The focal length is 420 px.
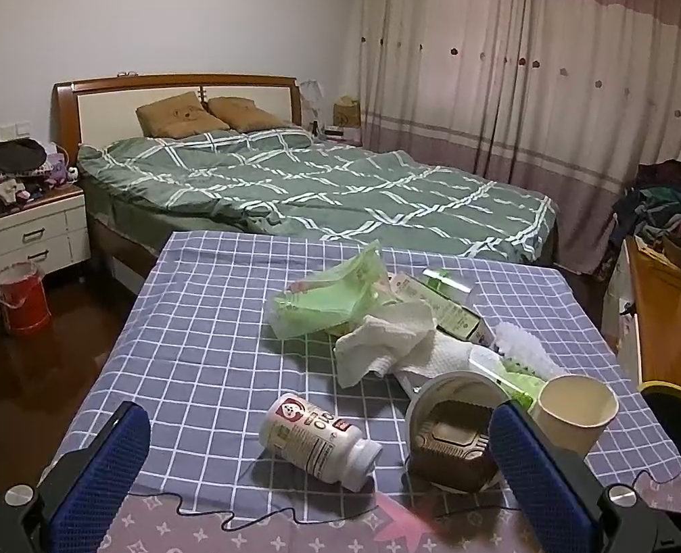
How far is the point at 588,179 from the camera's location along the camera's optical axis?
2612 mm

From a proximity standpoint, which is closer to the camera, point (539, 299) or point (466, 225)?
point (539, 299)

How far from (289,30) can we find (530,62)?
1.869 meters

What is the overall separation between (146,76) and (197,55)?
1.397 ft

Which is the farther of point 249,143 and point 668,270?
point 249,143

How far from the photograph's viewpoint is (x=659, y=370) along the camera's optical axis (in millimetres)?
782

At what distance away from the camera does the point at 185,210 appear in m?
1.388

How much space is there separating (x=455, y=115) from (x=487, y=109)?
273mm

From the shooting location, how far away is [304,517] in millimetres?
254

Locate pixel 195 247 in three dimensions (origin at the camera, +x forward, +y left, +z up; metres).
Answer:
(0.606, 0.220, 0.046)

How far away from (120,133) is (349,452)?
238.2 centimetres

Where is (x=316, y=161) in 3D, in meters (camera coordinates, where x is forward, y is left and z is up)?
(2.199, 0.123, 0.626)

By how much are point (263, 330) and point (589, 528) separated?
0.423 meters

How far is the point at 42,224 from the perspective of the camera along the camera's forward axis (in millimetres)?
1548

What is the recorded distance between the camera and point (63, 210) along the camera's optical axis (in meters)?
1.626

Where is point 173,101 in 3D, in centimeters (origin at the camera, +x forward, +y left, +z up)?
(220.4, 98.5, 106.4)

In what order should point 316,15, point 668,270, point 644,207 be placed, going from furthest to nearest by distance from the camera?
point 316,15
point 644,207
point 668,270

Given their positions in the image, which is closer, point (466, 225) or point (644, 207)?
point (466, 225)

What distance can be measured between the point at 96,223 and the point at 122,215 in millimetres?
297

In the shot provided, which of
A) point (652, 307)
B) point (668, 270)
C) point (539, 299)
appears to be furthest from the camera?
point (668, 270)

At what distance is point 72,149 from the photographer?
1828 millimetres

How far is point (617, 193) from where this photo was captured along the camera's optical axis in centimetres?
250.1

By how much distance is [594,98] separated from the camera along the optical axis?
2415 mm
